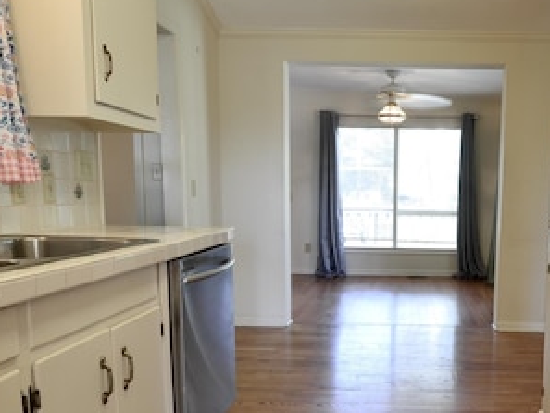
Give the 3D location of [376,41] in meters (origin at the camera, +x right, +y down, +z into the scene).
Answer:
(0.83, -1.30, 3.91)

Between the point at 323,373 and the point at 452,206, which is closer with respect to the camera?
the point at 323,373

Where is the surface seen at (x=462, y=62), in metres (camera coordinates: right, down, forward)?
(1.49, -1.14, 3.76)

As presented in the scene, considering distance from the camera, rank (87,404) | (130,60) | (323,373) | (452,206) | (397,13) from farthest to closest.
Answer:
(452,206) → (397,13) → (323,373) → (130,60) → (87,404)

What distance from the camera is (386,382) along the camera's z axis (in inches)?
110

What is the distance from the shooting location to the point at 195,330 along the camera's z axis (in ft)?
6.52

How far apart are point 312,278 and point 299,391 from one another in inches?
147

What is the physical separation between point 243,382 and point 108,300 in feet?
5.42

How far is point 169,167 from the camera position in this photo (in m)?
3.40

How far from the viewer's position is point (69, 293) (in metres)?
1.35

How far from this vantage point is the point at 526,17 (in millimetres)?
3462

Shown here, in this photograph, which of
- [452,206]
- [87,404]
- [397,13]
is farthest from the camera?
[452,206]

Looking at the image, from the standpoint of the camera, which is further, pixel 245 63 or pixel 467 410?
pixel 245 63

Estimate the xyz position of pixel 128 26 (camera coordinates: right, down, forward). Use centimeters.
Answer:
(-58, -74, 227)

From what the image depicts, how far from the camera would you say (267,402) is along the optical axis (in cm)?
262

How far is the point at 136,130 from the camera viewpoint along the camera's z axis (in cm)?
244

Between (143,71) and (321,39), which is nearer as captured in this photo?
(143,71)

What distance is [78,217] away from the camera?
98.2 inches

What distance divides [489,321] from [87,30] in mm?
3698

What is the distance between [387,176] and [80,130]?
16.0 ft

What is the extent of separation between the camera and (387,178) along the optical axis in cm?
670

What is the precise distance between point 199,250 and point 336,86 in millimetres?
4657

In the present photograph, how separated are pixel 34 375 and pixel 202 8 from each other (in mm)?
3143
